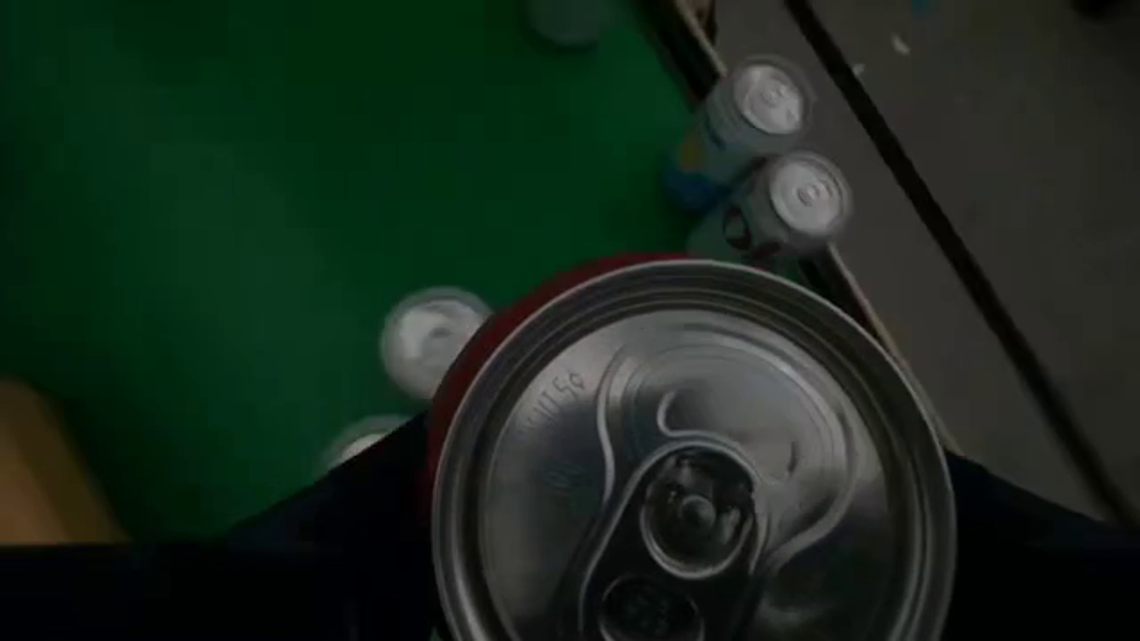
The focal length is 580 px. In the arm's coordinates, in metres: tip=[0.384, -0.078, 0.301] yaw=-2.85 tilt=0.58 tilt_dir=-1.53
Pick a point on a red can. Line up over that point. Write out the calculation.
Red can: at (686, 454)
Where the gripper would land: (626, 421)
Error right in the image ≈ -0.003 m
Error up in the image ≈ -0.005 m
Image right, in the arm's axes = (cos(yaw), sin(yaw)) = (cos(-2.85), sin(-2.85)) = (-0.958, -0.287)
Image up, in the arm's axes = (-sin(yaw), cos(yaw)) = (0.287, -0.958)
Move = error right × image right + error up × image up = -0.003 × (-0.958, -0.287) + (-0.005) × (0.287, -0.958) = (0.001, 0.006) m
Target = tip + move = (0.384, -0.078) + (0.001, 0.006) = (0.385, -0.072) m
Distance to move = √(0.001² + 0.006²) = 0.006 m
Lined up before the move (within 0.02 m)? 0.006 < 0.02, so yes
